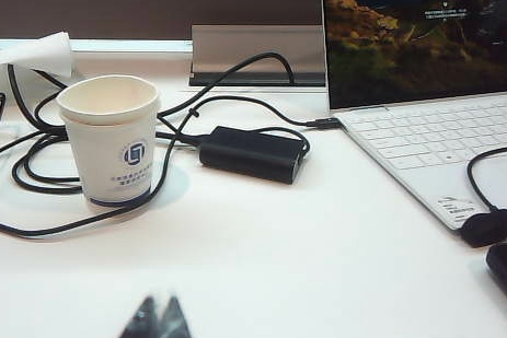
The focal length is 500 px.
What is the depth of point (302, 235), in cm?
37.4
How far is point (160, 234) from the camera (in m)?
0.374
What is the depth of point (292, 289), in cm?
32.5
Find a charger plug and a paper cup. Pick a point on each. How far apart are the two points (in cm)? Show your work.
Charger plug: at (487, 226), depth ~ 36.0 cm
Paper cup: at (110, 139), depth ~ 35.5 cm
Difference across the image ~ 27.9 cm
Depth difference = 36.0 - 35.5 = 0.5 cm
Total distance = sqrt(difference across the image**2 + depth difference**2) = sqrt(27.9**2 + 0.5**2) = 27.9 cm
